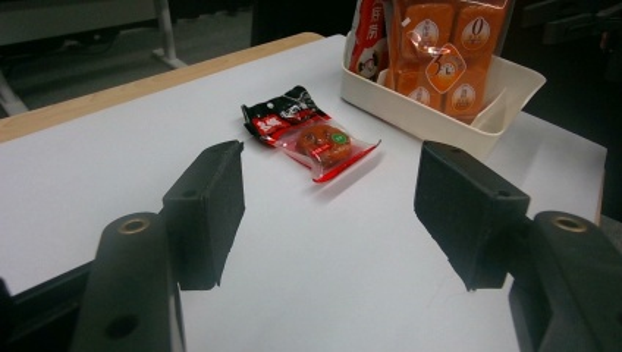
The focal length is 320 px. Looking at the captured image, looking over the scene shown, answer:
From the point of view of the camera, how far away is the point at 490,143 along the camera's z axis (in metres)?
0.365

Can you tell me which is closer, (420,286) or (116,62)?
(420,286)

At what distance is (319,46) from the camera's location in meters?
0.616

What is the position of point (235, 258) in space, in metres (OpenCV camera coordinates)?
(-0.062, 0.067, 0.260)

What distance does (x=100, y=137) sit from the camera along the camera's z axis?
1.124 feet

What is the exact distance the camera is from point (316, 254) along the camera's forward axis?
275 millimetres

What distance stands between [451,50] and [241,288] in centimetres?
36.9

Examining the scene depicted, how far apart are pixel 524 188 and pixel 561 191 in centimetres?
5.0

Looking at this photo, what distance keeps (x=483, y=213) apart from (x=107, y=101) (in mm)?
459

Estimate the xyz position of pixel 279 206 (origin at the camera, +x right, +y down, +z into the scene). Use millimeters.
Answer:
(-30, 29, 308)

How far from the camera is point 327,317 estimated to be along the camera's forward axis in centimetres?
23.6

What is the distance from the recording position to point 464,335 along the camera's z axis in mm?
241

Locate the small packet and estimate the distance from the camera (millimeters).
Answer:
[311, 135], 363 millimeters

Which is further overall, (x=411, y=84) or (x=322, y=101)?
(x=322, y=101)

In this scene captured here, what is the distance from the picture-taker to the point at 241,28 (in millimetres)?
2399

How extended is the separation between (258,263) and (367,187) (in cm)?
14.7

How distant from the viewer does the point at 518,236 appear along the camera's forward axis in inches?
3.03

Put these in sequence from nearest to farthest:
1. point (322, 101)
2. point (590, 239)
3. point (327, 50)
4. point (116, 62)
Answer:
point (590, 239)
point (322, 101)
point (327, 50)
point (116, 62)
